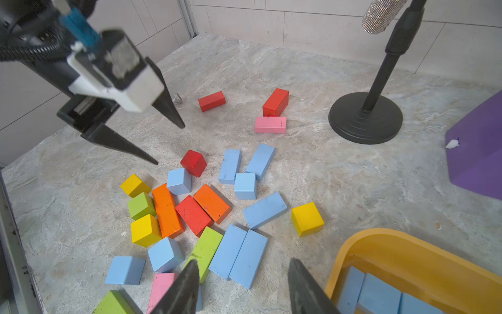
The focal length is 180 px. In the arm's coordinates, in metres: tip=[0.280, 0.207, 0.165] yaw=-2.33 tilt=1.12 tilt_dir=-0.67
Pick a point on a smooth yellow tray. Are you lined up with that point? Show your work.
Smooth yellow tray: pixel (380, 233)
Going straight down, the gripper lands at: (265, 290)
Offset right in the image ≈ 0.120 m
Offset up in the image ≈ 0.039 m
Image right, in the arm's axes = (cos(yaw), sin(yaw)) = (cos(-2.33), sin(-2.33)) = (-0.688, -0.725)
Image up, in the arm's axes = (-sin(yaw), cos(yaw)) = (0.725, -0.688)
Move = offset right × image right + offset up × image up = 0.120 × (-0.688, -0.725) + 0.039 × (0.725, -0.688) = (-0.054, -0.114) m
New position = tip + move = (0.280, 0.207) + (-0.054, -0.114) = (0.226, 0.093) m
Length of the move = √((-0.054)² + (-0.114)²) = 0.126 m
Lined up (within 0.02 m)? 0.126 ≥ 0.02, so no
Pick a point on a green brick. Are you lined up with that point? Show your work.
Green brick: pixel (204, 252)
Going straight down, the gripper lands at: (265, 290)
Offset right in the image ≈ -0.078 m
Offset up in the image ≈ 0.039 m
Image right, in the arm's axes = (cos(yaw), sin(yaw)) = (cos(-2.33), sin(-2.33)) = (-0.688, -0.725)
Image up, in the arm's axes = (-sin(yaw), cos(yaw)) = (0.725, -0.688)
Move = offset right × image right + offset up × image up = -0.078 × (-0.688, -0.725) + 0.039 × (0.725, -0.688) = (0.082, 0.030) m
New position = tip + move = (0.280, 0.207) + (0.082, 0.030) = (0.362, 0.237) m
Length of the move = √(0.082² + 0.030²) = 0.087 m
Lined up (within 0.02 m)? 0.087 ≥ 0.02, so no
